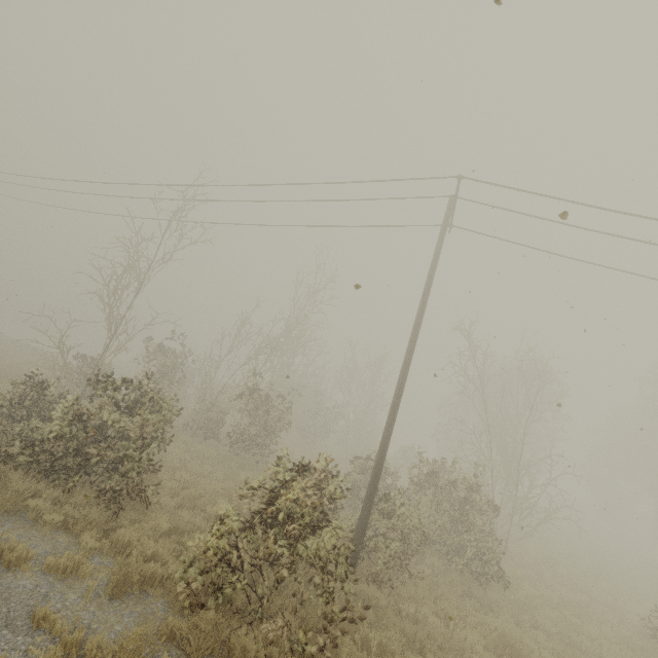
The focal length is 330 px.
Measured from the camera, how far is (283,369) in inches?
927

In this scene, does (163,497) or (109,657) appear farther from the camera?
(163,497)

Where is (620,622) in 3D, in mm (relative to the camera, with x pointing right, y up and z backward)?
(10451, -10525, -11797)

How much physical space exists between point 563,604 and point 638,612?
6.06m

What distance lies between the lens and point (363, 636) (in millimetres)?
6684

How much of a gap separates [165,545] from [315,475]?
4.04 m

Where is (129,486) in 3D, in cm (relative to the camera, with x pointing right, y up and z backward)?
(-495, -391, -815)

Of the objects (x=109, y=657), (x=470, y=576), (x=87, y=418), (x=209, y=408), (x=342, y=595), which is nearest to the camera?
(x=109, y=657)

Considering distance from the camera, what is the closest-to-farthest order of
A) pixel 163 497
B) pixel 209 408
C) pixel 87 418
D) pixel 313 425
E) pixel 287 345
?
pixel 87 418 → pixel 163 497 → pixel 209 408 → pixel 287 345 → pixel 313 425

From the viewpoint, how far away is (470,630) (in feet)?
24.4

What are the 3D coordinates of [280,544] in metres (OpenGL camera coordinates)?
(-0.84, -3.71, -5.66)

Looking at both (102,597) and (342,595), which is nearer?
(102,597)

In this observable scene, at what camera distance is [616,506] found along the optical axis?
109 ft

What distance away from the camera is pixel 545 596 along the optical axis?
11.5 metres

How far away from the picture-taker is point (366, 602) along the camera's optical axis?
25.6ft

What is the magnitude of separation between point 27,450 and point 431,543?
12.6m

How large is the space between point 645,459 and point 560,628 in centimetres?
3162

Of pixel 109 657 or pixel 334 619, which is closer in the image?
pixel 109 657

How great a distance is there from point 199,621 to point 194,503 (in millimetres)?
5653

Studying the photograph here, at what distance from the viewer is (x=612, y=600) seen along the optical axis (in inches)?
520

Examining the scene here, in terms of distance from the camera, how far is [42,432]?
8.75 metres

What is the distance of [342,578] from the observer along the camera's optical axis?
19.7 ft
